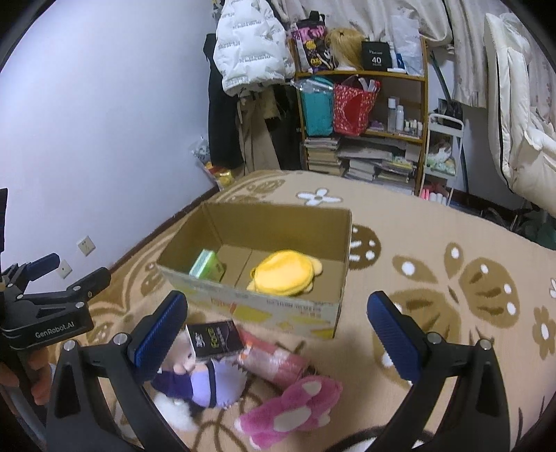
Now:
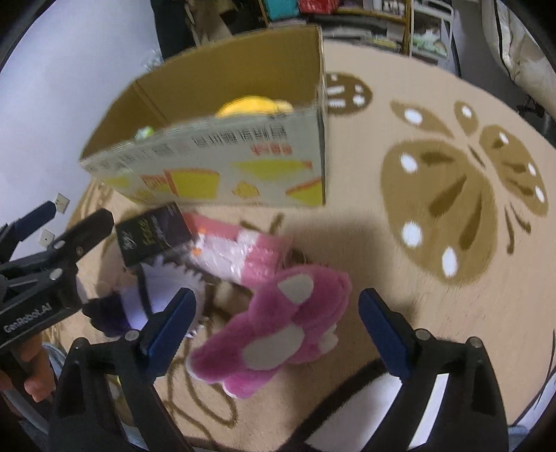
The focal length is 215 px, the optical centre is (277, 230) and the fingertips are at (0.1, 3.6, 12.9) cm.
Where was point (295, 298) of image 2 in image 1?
[310, 392]
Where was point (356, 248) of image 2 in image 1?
[349, 366]
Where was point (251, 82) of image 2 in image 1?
[294, 236]
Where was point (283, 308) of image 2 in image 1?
[303, 397]
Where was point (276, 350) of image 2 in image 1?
[293, 420]
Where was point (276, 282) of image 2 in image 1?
[301, 383]
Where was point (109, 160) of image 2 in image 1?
[192, 281]
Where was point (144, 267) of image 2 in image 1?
[213, 363]
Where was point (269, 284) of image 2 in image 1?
[297, 384]
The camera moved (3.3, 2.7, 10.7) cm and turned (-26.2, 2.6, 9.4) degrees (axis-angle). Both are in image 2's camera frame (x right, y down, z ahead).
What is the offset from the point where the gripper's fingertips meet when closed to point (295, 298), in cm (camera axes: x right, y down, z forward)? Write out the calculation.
Same point in image 1: (310, 392)
Lens distortion: too large to triangulate
Depth ~ 11.1 cm
Right of the camera = (x - centre x) * depth / focal length = (295 - 277) * 11.1 / 215 = 0.9 cm
Down from the camera = (y - centre y) * depth / focal length = (298 - 230) * 11.1 / 215 = 3.5 cm
From the fingertips = (right, down, depth) - fingertips = (0.9, 3.5, 11.1) - (0.1, 3.6, 12.9) = (0.8, -0.1, -1.8) cm
Between the fingers? yes
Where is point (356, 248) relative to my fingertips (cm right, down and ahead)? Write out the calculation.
Same point in image 1: (349, 366)
Lens distortion: too large to triangulate
Depth ~ 16.8 cm
Right of the camera ~ 6.5 cm
Down from the camera ~ 1.4 cm
From the fingertips = (right, down, depth) - fingertips = (6.5, 1.4, 16.8) - (0.1, 3.6, 12.9) = (6.4, -2.2, 3.9) cm
Between the fingers? no
